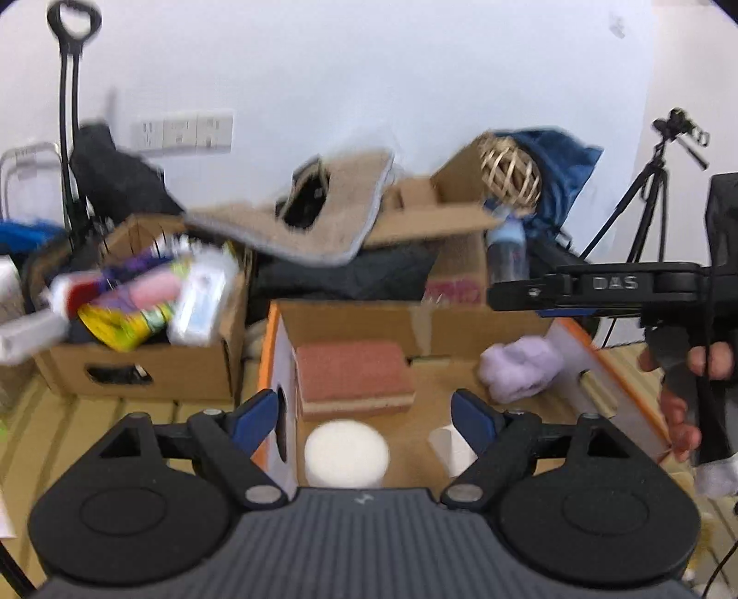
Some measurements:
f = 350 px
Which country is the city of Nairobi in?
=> Nairobi is in Kenya.
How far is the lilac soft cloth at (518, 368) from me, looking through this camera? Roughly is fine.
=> Approximately 321 mm.
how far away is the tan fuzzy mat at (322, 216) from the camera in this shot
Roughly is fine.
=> That's 482 mm.
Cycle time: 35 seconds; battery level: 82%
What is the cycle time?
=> 35 seconds
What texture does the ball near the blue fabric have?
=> An open, woven texture
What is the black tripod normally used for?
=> It is normally used to hold a camera or similar device steady.
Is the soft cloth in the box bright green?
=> No, the soft cloth in the box is lilac.
